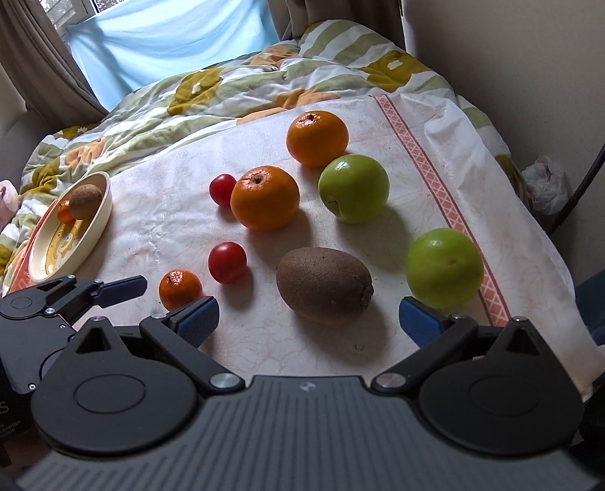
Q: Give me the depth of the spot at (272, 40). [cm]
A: roughly 125.0 cm
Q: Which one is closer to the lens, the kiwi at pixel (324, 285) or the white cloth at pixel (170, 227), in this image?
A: the kiwi
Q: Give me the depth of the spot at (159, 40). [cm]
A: roughly 111.5 cm
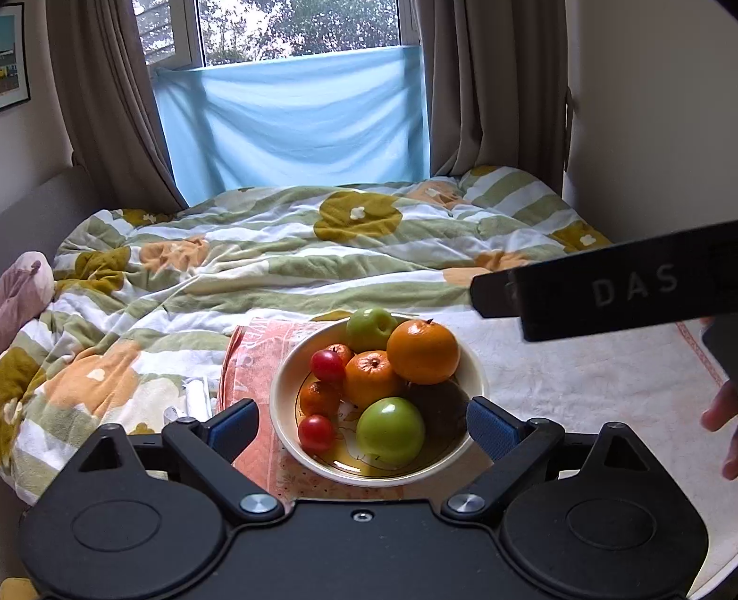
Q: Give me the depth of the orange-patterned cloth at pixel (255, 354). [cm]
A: roughly 39.3 cm
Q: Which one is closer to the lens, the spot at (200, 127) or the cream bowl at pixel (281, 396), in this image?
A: the cream bowl at pixel (281, 396)
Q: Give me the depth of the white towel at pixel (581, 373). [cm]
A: roughly 34.0 cm
